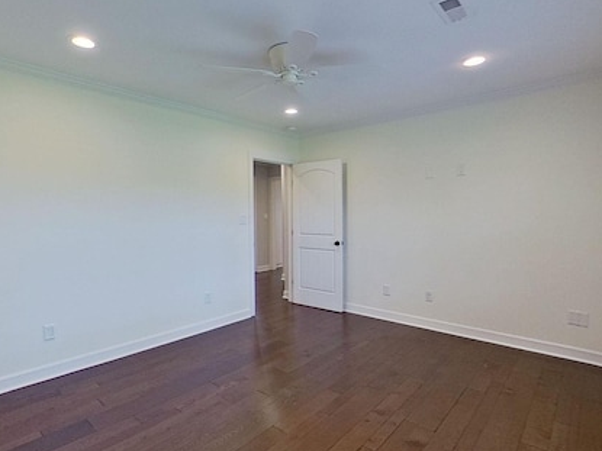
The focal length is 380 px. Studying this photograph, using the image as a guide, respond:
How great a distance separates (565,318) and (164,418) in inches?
136

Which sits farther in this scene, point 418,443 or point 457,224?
point 457,224

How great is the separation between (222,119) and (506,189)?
3107 mm

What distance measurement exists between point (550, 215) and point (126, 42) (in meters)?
3.79

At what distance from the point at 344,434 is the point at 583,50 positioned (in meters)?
3.11

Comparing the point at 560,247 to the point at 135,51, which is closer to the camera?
the point at 135,51

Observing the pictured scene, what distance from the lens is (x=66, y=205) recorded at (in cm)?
307

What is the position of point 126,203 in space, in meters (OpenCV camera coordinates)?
(-1.64, -0.21, 3.48)

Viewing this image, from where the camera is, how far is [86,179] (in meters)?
3.20

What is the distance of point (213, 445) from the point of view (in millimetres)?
2170

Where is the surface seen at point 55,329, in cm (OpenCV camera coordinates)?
(-201, 86, 303)

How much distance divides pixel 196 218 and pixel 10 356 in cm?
199

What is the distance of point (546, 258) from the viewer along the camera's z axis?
11.8ft

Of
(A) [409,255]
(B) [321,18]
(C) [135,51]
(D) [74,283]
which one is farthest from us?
(A) [409,255]

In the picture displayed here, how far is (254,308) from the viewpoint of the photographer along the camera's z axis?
4.79 meters

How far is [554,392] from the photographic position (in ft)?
9.38

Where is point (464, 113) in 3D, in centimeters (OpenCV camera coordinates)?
(170, -116, 398)

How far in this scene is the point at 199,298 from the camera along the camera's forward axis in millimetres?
4119

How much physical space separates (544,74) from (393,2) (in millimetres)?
1954

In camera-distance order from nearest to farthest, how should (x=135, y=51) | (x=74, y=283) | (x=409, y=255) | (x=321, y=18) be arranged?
(x=321, y=18), (x=135, y=51), (x=74, y=283), (x=409, y=255)

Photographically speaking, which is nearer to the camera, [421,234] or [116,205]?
[116,205]

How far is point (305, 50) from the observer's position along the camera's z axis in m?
2.31

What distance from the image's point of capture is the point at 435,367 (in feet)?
10.8
